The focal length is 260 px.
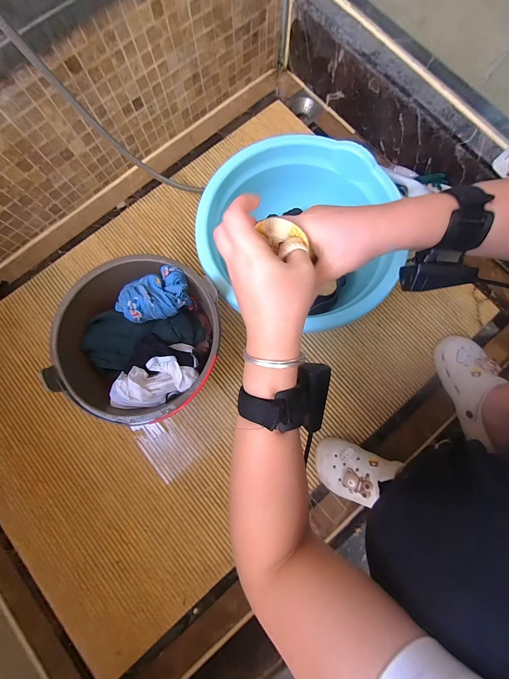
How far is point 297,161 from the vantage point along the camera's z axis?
1.779ft

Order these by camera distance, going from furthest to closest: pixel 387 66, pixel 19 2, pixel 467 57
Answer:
pixel 467 57 > pixel 387 66 > pixel 19 2

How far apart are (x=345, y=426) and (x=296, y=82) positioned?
3.074ft

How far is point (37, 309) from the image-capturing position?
1.994 ft

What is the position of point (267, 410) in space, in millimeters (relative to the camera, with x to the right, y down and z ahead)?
(11, 59, 216)

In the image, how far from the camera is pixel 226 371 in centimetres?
58.9

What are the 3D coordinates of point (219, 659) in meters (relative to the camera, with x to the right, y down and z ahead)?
(-0.066, 0.594, 0.483)

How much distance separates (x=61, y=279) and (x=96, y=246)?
0.112 meters

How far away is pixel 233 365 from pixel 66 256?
1.582 feet

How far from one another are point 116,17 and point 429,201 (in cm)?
61.7

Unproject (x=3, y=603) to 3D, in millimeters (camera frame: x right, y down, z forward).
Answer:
(-469, 491, 484)

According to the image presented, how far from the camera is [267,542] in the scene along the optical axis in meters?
0.201

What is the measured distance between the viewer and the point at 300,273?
22.7 centimetres

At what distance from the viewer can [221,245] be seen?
0.242 m

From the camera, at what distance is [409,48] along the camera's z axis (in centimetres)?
55.4

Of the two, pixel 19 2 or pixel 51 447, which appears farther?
pixel 51 447

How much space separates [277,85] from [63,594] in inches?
50.99

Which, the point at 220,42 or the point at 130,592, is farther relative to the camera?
the point at 220,42

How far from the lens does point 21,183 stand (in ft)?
1.766

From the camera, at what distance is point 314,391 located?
275mm

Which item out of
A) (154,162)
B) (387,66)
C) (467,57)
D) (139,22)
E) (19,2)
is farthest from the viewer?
(467,57)

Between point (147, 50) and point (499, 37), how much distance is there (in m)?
1.075

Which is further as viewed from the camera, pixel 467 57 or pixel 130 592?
pixel 467 57
